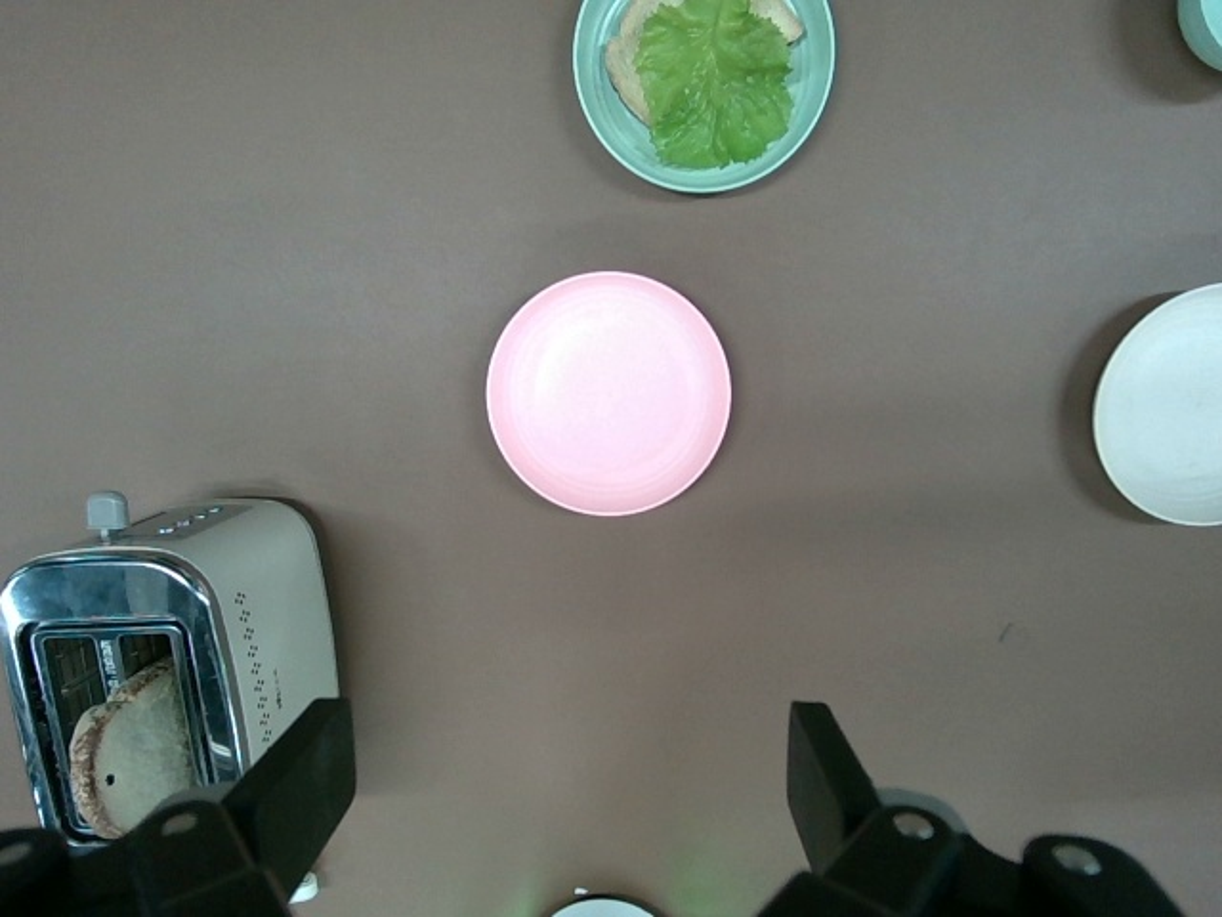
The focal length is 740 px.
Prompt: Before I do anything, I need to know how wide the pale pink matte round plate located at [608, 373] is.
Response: roughly 0.198 meters

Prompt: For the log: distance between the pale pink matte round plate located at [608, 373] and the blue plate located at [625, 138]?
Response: Somewhere around 0.185 meters.

